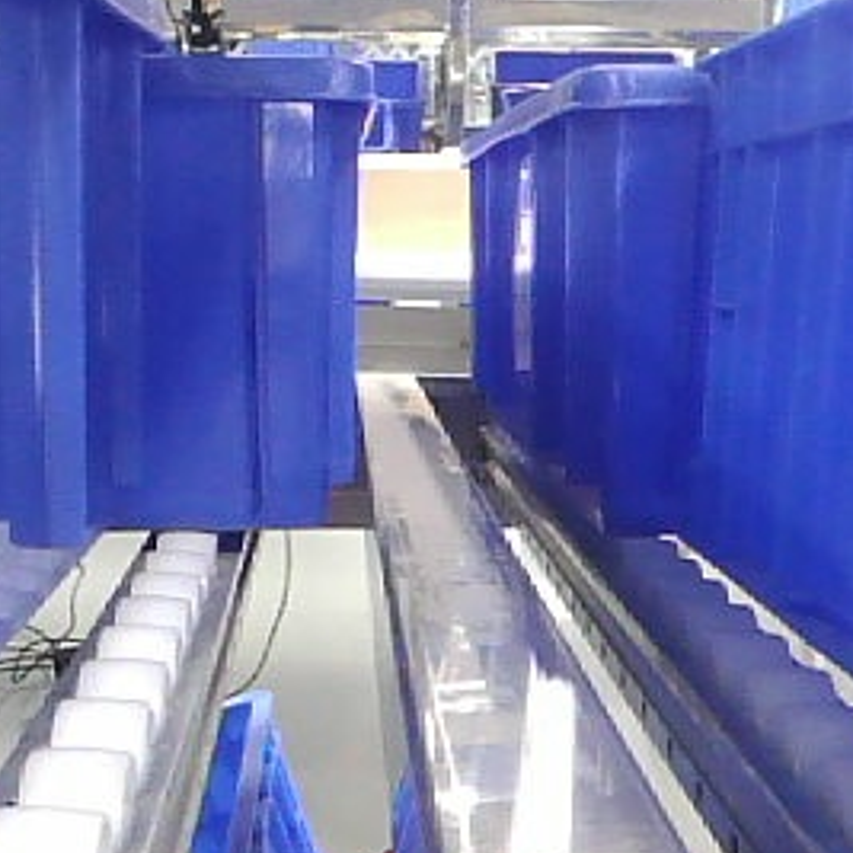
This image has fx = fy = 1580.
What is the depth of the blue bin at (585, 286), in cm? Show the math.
Physical size ≈ 15.7 cm
Edge pixels: (580, 482), (591, 70)
Size in pixels = √((591 - 580)² + (482 - 70)²) = 412 px
Distance = focal length · physical size / size in pixels = 1580 · 15.7 / 412 = 60.2 cm
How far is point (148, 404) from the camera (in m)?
0.57
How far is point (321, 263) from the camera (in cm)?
57.8
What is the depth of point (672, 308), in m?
0.57
